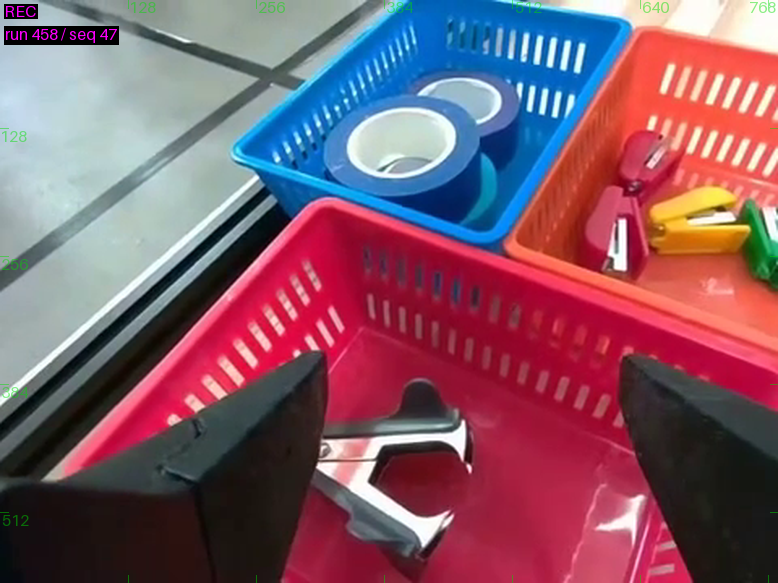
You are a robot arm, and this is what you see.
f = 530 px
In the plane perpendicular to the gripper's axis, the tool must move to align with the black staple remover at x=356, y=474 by 0.033 metres to the left and 0.048 metres down.
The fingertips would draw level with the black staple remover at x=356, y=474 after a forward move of 0.032 metres.
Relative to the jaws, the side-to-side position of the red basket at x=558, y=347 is 0.030 metres to the right.
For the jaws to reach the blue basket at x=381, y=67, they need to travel 0.036 metres to the left, 0.074 metres up and 0.187 metres forward.
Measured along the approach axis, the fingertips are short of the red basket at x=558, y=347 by 0.055 metres.
